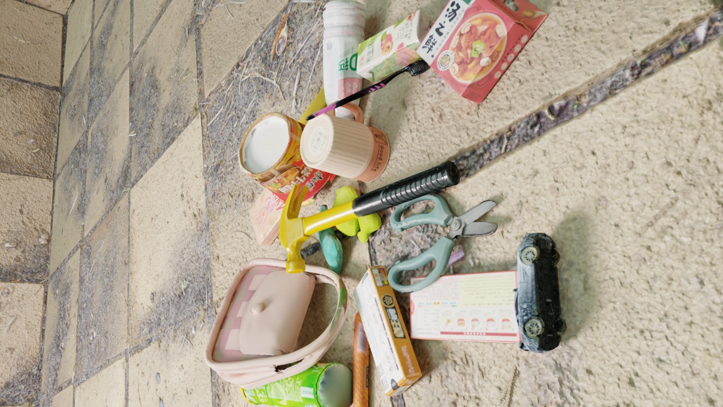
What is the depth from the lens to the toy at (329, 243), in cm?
80.0
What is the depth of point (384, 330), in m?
0.667
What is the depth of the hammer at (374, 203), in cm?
71.8
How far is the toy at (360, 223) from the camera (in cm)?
77.4
